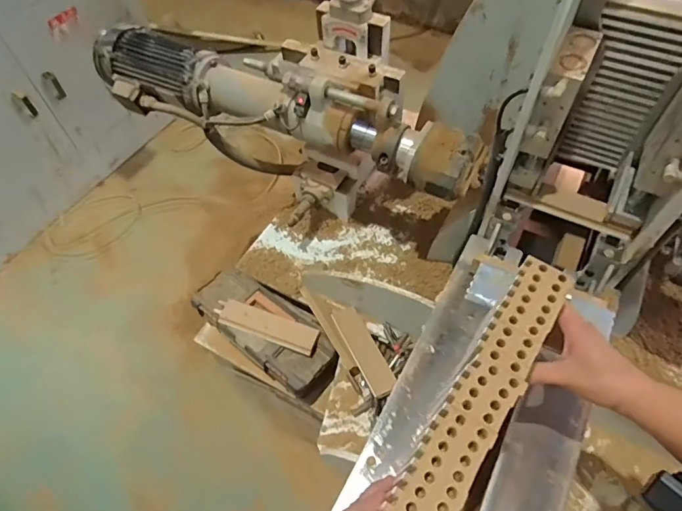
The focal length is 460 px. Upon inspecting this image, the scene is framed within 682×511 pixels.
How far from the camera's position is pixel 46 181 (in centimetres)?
160.1

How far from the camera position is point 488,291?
1.981 feet

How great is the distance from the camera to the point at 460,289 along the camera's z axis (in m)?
0.654

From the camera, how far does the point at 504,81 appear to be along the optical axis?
30.32 inches

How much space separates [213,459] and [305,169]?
839 mm

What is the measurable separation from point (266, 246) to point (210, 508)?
0.749 metres

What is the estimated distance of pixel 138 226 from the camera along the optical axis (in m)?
1.731

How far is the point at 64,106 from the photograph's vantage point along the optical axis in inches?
61.38

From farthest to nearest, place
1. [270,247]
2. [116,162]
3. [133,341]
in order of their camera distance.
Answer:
[116,162] → [133,341] → [270,247]

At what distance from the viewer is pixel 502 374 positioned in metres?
0.368

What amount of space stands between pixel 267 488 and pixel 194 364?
410 mm

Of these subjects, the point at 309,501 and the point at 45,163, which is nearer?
the point at 309,501

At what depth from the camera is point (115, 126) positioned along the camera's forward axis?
5.683 ft

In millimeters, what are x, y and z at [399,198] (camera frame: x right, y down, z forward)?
(125, -121, 976)

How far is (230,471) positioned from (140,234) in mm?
933

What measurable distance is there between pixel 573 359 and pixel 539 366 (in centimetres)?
3.0

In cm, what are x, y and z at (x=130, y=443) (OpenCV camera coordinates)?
(-57.3, 51.1, 124.7)

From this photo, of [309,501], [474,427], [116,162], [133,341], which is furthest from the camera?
[116,162]

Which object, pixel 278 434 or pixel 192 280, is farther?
pixel 192 280

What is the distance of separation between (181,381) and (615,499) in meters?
1.092

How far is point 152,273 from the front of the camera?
5.240 ft

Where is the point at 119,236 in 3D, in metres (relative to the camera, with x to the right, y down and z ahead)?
(-0.819, -0.069, 1.697)
